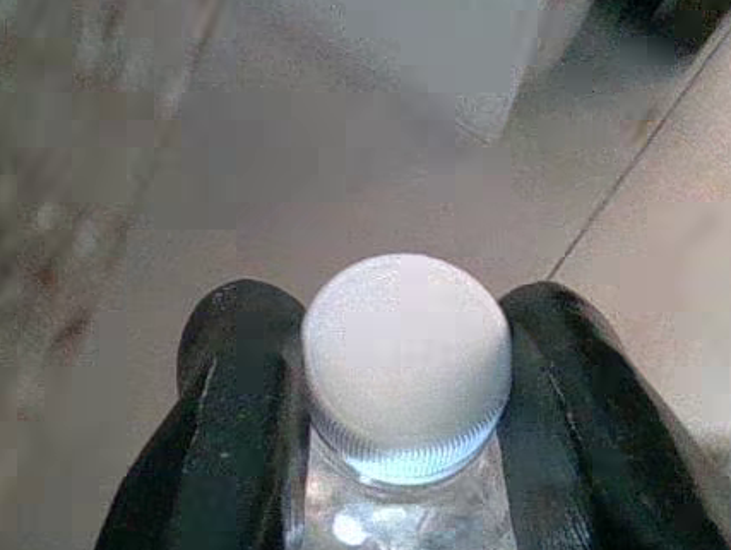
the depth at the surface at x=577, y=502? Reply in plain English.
Maybe 64 millimetres.
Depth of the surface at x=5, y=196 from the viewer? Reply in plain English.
I'd estimate 725 millimetres.
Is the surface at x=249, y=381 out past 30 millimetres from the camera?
yes
